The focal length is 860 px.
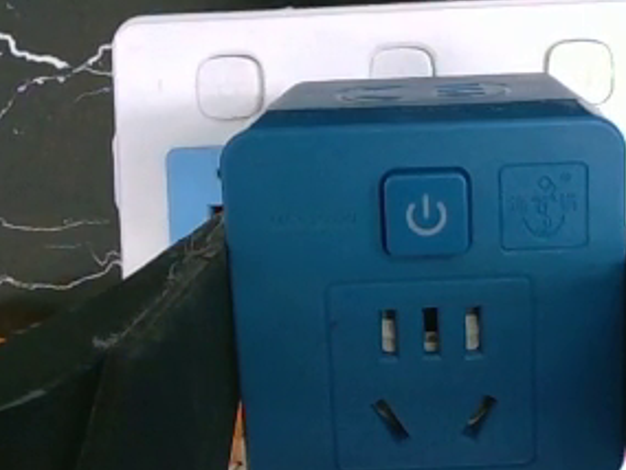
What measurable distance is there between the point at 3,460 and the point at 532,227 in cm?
7.8

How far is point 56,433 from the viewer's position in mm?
76

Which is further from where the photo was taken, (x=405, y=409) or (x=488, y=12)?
(x=488, y=12)

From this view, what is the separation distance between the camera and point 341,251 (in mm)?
126

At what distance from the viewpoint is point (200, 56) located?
21.1 centimetres

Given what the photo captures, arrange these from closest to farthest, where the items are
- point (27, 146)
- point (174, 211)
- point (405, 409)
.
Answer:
point (405, 409), point (174, 211), point (27, 146)

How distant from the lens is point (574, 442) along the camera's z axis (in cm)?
12.9

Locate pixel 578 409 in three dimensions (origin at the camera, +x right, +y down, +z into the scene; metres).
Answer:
(0.040, 0.026, 0.128)

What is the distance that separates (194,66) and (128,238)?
4.5cm

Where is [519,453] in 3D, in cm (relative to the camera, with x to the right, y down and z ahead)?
(3.1, 3.3, 13.1)

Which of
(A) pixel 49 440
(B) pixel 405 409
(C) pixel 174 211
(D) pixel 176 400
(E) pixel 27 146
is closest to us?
(A) pixel 49 440

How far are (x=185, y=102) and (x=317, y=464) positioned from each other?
107 mm

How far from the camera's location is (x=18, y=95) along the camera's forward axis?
0.256 metres

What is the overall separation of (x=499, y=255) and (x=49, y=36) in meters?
0.174

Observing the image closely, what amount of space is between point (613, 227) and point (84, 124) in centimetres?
17.3

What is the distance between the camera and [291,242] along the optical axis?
0.127 metres

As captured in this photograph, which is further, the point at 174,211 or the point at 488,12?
the point at 174,211

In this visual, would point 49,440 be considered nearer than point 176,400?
Yes

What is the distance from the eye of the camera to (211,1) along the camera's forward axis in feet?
0.786

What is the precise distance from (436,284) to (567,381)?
0.98 inches

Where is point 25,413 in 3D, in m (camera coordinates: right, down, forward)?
(-0.022, 0.014, 0.074)

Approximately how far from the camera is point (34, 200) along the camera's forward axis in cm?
25.9

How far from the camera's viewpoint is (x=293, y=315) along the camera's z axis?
13.0 cm
